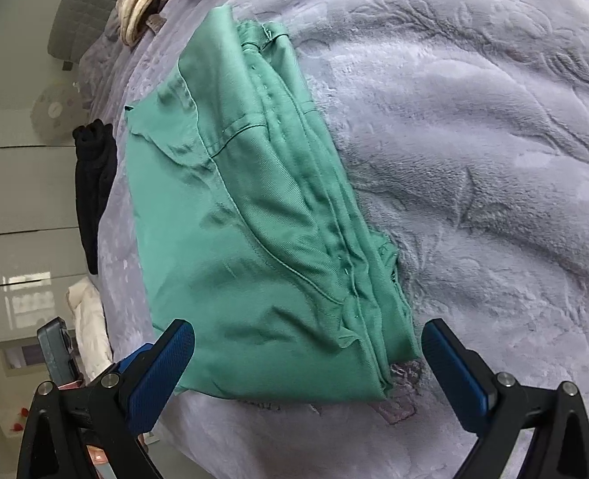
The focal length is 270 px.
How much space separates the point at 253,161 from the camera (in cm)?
14.0

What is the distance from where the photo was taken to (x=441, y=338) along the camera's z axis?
0.283ft

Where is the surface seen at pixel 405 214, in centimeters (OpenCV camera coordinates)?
(5.9, -1.4, 13.7)

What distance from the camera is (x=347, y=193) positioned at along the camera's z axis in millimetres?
144

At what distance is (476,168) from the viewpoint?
0.329 ft

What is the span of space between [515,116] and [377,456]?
211 mm

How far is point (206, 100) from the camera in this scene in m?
0.164

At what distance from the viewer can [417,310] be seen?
0.431 feet

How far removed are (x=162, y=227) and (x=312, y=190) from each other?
6.35 inches

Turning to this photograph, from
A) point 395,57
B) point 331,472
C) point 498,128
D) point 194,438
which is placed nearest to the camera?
point 498,128

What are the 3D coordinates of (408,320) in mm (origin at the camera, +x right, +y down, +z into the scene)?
(61, 44, 132)

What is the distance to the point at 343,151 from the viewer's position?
0.501 feet

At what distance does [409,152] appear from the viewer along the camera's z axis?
0.409ft

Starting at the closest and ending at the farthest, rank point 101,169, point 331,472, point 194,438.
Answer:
point 331,472 → point 194,438 → point 101,169

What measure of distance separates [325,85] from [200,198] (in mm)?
117

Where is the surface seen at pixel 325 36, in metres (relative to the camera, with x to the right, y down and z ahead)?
(0.020, -0.145, 0.152)

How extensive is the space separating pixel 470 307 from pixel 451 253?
0.029 metres

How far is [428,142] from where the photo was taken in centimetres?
11.6

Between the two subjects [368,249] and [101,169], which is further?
[101,169]

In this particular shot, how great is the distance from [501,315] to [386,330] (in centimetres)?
6.3

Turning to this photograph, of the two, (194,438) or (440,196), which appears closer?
(440,196)

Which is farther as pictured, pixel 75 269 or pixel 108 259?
pixel 75 269

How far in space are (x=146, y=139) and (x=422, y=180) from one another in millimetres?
249
